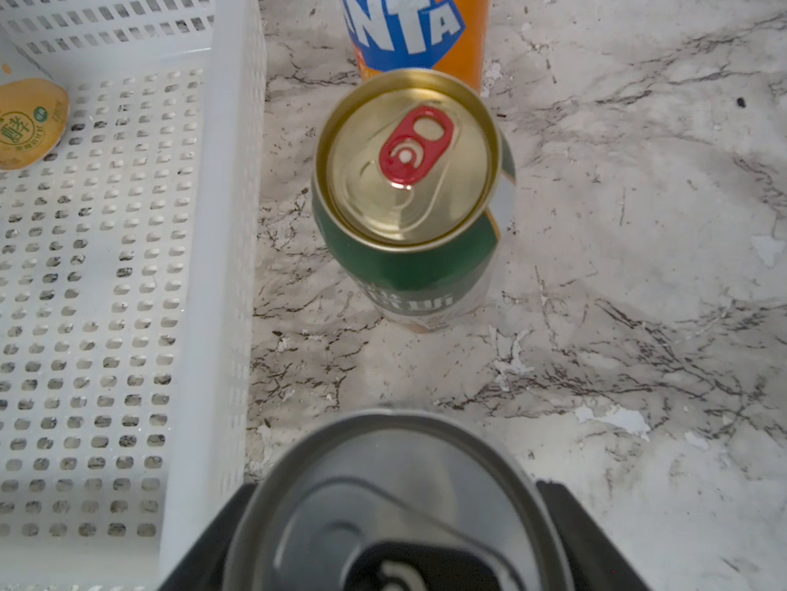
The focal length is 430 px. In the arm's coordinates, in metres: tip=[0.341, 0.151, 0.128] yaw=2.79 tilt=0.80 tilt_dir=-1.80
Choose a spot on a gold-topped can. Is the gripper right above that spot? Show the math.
Gold-topped can: pixel (415, 170)
Where the gripper would land: (422, 467)
Gap right in the picture ≈ 0.005 m
Gap up in the picture ≈ 0.081 m
Picture right, in the arm's axes = (cos(yaw), sin(yaw)) = (cos(2.79), sin(2.79)) = (-0.939, 0.344)
Picture up, in the arm's axes = (-sin(yaw), cos(yaw)) = (-0.344, -0.939)
Move = gap right × picture right + gap up × picture up = 0.005 × (-0.939, 0.344) + 0.081 × (-0.344, -0.939) = (-0.033, -0.074) m
New position = tip + move = (0.341, 0.151) + (-0.033, -0.074) = (0.308, 0.077) m
Length of the move = √((-0.033)² + (-0.074)²) = 0.081 m
Lined up (within 0.02 m)? 0.081 ≥ 0.02, so no
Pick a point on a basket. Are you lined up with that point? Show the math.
Basket: pixel (10, 321)
Where the gripper would land: (422, 467)
Gap right in the picture ≈ -0.237 m
Gap up in the picture ≈ 0.069 m
Picture right, in the arm's axes = (cos(yaw), sin(yaw)) = (cos(2.79), sin(2.79)) = (-0.939, 0.344)
Picture up, in the arm's axes = (-sin(yaw), cos(yaw)) = (-0.344, -0.939)
Move = gap right × picture right + gap up × picture up = -0.237 × (-0.939, 0.344) + 0.069 × (-0.344, -0.939) = (0.199, -0.146) m
New position = tip + move = (0.341, 0.151) + (0.199, -0.146) = (0.540, 0.005) m
Length of the move = √(0.199² + (-0.146)²) = 0.247 m
Lined up (within 0.02 m)? 0.247 ≥ 0.02, so no
